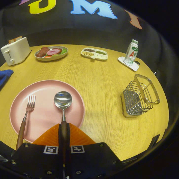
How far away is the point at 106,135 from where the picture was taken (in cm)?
17.0

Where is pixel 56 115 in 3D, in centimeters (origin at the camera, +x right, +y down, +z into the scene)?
(-7.9, 7.4, 18.0)

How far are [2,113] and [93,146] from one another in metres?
0.28

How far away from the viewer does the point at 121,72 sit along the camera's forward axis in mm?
384

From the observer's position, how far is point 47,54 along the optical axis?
1.216ft

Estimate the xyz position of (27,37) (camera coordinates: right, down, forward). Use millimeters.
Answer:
(-509, -588, 441)

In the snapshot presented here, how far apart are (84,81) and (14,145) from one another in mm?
322

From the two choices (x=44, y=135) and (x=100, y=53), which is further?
(x=100, y=53)

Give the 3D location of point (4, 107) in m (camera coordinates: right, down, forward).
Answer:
(-0.269, 0.069, 0.147)

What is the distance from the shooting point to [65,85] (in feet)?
0.75

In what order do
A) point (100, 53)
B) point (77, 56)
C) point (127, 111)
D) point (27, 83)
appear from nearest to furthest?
point (127, 111) < point (27, 83) < point (77, 56) < point (100, 53)

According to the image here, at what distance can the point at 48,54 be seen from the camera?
14.44 inches

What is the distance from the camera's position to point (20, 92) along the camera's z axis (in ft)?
0.56

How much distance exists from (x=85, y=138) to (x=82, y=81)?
0.23 meters

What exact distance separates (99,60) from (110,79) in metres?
0.17

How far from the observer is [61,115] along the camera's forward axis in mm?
182

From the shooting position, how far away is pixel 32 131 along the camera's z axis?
0.434 feet

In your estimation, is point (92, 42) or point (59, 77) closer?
point (59, 77)

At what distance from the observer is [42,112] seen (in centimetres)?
17.5

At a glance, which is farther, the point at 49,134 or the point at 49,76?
the point at 49,76

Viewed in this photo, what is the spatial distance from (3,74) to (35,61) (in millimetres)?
204

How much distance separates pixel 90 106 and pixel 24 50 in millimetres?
511

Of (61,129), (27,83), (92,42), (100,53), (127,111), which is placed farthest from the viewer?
(92,42)
